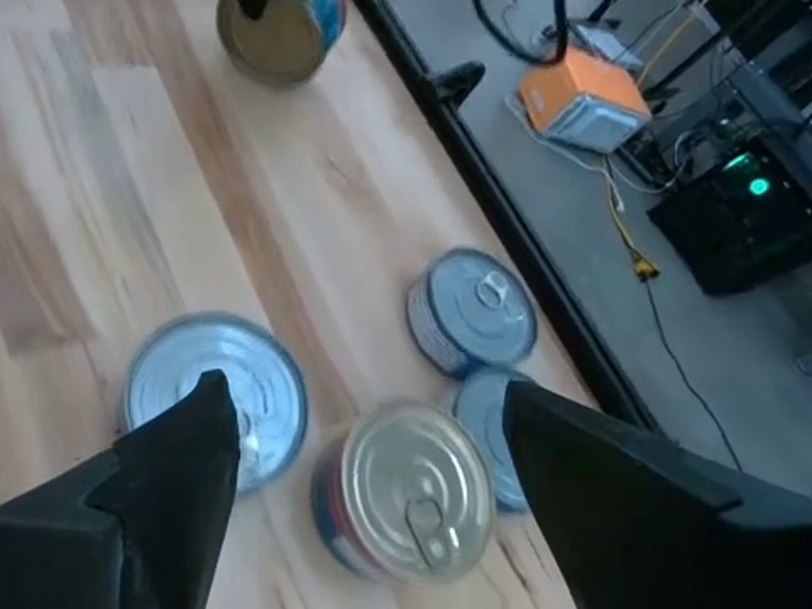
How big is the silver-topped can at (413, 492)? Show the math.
Real size ≈ 8.9 cm
Edge pixels: (312, 492), (489, 492)
Apparent size = 489 - 312 = 177 px
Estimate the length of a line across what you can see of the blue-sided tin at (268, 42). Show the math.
Real size ≈ 8.2 cm
Edge pixels: (222, 42), (335, 42)
Apparent size = 335 - 222 = 113 px
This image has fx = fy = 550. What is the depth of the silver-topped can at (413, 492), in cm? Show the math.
Depth = focal length · real size / apparent size = 550 · 8.9 / 177 = 27.7 cm
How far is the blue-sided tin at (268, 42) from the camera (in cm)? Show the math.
Depth = focal length · real size / apparent size = 550 · 8.2 / 113 = 39.9 cm
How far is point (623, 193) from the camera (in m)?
2.465
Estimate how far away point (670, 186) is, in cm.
257.5
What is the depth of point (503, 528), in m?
0.320
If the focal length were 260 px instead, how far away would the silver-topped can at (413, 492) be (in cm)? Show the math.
Depth = focal length · real size / apparent size = 260 · 8.9 / 177 = 13.1 cm
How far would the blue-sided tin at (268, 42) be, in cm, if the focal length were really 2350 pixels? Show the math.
Depth = focal length · real size / apparent size = 2350 · 8.2 / 113 = 170.5 cm
